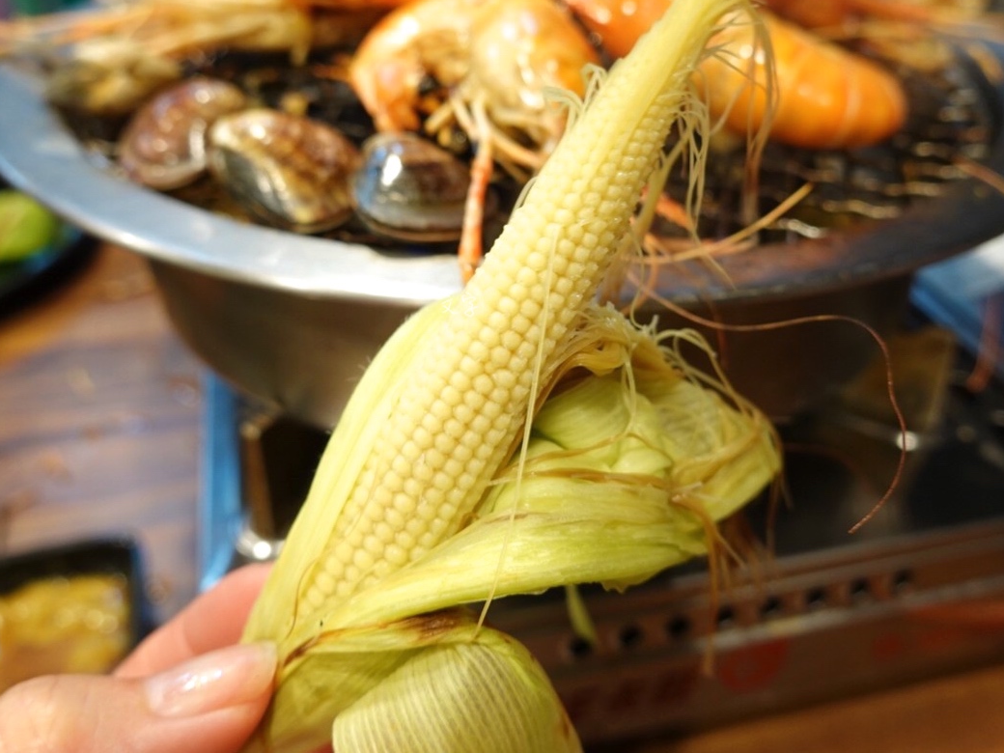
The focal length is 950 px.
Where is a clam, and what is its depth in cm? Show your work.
Pixel: (285, 168)
Edge pixels: (209, 129), (350, 203)
Apparent span = √((350 - 209)² + (203 - 129)²) = 159 px
Actual span ≈ 4.2 cm
Depth = focal length × actual span / apparent span = 950 × 4.2 / 159 = 25.1 cm
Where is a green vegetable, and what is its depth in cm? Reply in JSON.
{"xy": [2, 220], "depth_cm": 44.5}
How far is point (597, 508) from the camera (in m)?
0.18
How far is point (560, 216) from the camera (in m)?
0.17
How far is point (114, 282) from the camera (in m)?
0.46
